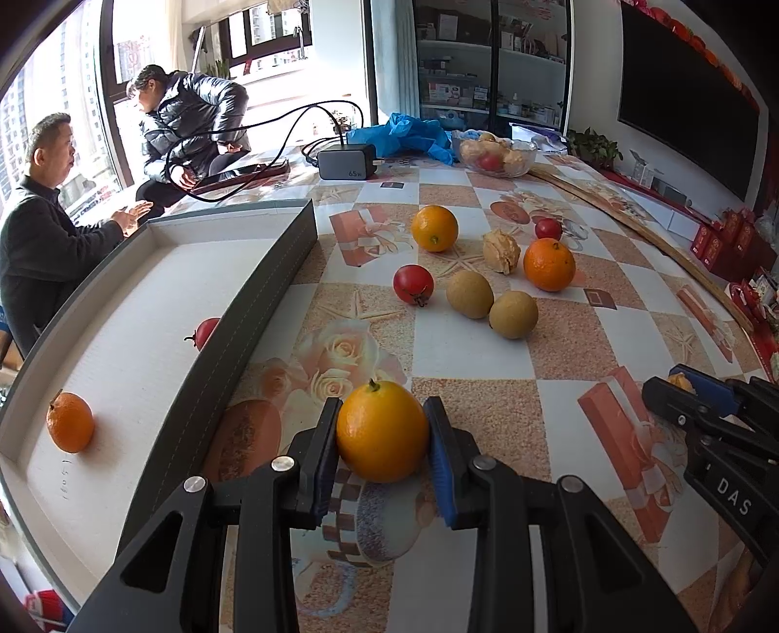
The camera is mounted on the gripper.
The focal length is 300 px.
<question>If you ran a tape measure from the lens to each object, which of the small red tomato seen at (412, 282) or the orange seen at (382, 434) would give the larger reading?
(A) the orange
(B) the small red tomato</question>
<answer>(B)</answer>
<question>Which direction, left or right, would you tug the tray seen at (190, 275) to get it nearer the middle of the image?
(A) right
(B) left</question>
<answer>(A)</answer>
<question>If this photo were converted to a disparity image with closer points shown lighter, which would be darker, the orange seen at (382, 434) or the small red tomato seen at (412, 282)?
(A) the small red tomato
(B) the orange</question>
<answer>(A)</answer>
